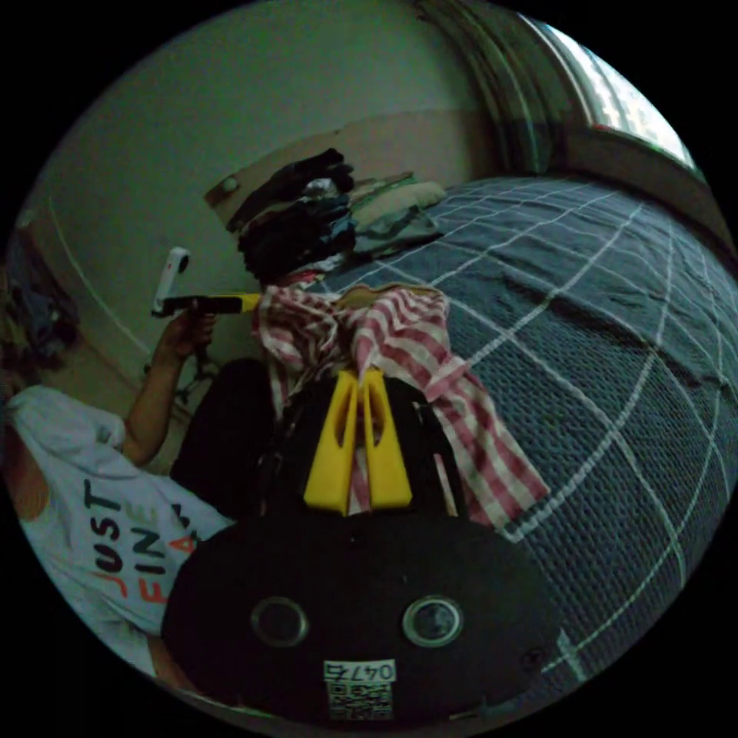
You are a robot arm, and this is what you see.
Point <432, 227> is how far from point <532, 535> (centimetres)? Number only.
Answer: 89.1
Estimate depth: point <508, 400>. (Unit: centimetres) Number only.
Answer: 28.2
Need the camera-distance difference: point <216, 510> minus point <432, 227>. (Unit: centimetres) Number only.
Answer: -26.8
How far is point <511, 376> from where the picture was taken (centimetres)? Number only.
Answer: 30.0
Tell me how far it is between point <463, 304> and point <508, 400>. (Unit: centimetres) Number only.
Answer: 24.0
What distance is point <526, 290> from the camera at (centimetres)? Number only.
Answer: 38.0
